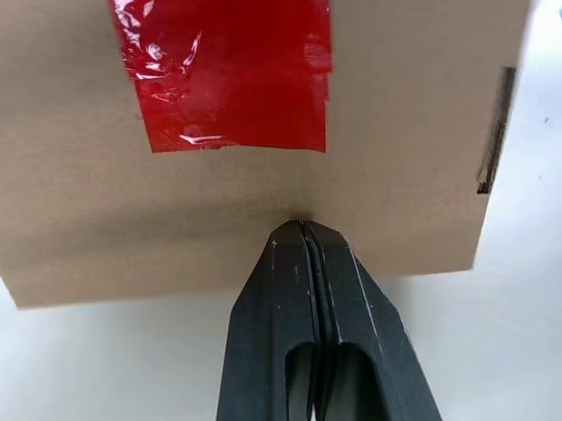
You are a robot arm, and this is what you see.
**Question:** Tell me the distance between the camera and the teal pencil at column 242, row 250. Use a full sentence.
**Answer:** I can't tell, because I don't see any teal pencil.

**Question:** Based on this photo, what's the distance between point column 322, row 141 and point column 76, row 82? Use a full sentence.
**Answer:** The segment joining point column 322, row 141 and point column 76, row 82 has a length of 54 mm.

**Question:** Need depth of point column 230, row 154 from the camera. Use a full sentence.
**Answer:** The distance from the camera to point column 230, row 154 is 82 mm.

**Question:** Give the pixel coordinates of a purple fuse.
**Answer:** I can't answer that: there isn't a purple fuse in the photo.

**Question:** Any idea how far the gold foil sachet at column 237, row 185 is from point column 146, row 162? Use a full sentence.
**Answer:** I don't see the gold foil sachet anywhere in the frame.

